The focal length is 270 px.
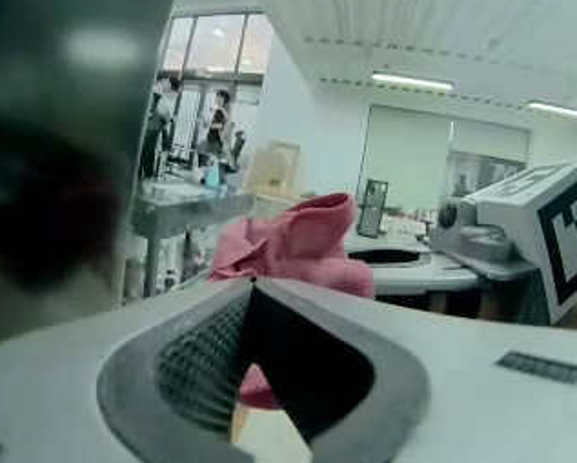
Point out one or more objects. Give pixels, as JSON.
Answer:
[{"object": "cloth", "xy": [297, 241]}]

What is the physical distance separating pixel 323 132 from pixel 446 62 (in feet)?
8.91

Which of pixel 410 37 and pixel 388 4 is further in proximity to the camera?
pixel 410 37

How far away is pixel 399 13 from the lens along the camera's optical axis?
2370mm

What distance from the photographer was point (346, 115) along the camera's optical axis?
17.153 ft

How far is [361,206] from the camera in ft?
18.60

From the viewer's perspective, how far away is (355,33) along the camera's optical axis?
302.6cm

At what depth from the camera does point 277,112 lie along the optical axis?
5446mm

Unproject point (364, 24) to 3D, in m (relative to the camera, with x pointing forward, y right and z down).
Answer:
(2.751, 1.058, -2.478)

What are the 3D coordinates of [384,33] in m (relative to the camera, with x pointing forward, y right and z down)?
(2.884, 1.357, -2.440)

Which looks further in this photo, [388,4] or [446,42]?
[446,42]

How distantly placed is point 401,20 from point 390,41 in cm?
55.3

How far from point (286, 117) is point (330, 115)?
927mm

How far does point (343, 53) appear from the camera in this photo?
351.3 cm

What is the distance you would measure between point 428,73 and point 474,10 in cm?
179.7

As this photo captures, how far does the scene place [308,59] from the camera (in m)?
3.83

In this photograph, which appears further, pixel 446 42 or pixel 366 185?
pixel 366 185

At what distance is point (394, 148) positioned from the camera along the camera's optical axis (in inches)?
208.48
